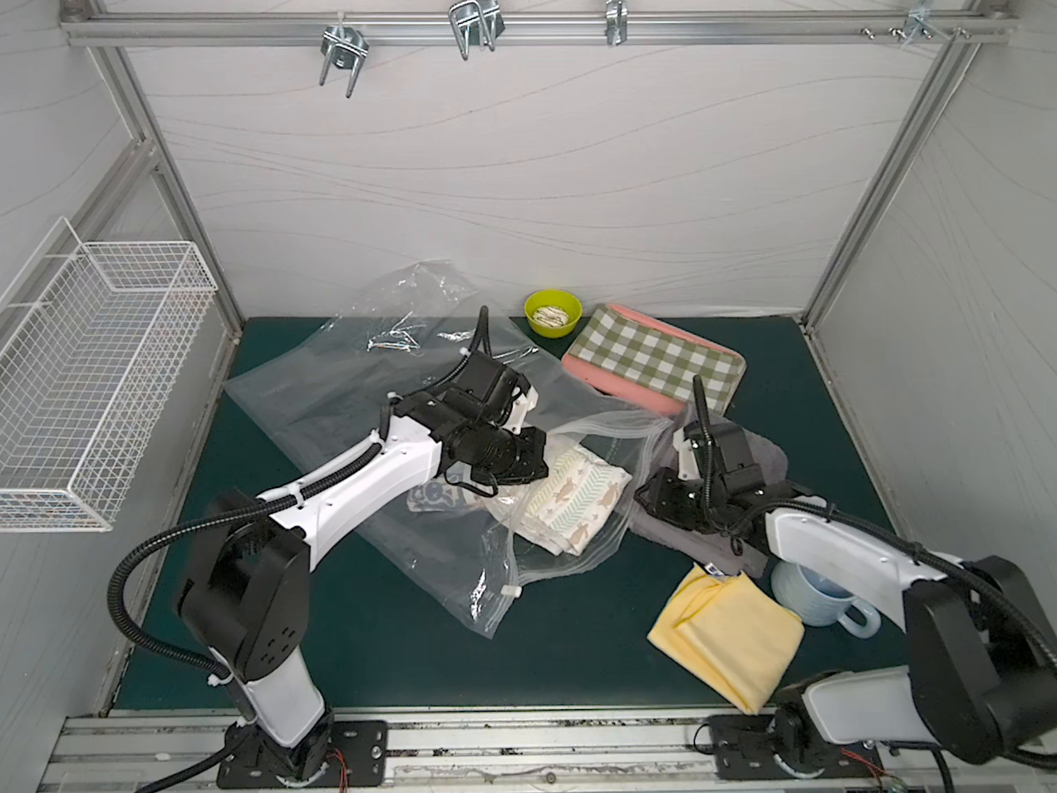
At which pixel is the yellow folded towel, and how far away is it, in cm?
(733, 632), 84.0 cm
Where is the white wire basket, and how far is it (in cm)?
(47, 419), 69.7 cm
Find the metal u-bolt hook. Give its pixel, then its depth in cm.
(474, 22), 78.6 cm
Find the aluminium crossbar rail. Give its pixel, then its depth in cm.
(81, 28), 78.4 cm
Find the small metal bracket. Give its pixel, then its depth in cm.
(616, 23), 79.8 cm
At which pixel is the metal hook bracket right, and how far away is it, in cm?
(916, 17), 78.0 cm
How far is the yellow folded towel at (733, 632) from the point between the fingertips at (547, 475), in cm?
33.6
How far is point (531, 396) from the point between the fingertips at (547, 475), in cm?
11.4
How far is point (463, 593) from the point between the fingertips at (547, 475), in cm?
20.0
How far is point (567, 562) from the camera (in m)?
0.904
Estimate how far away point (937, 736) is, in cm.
46.8
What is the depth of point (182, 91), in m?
0.913
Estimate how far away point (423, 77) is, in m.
0.886
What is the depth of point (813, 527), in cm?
59.3
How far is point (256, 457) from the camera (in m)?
1.044
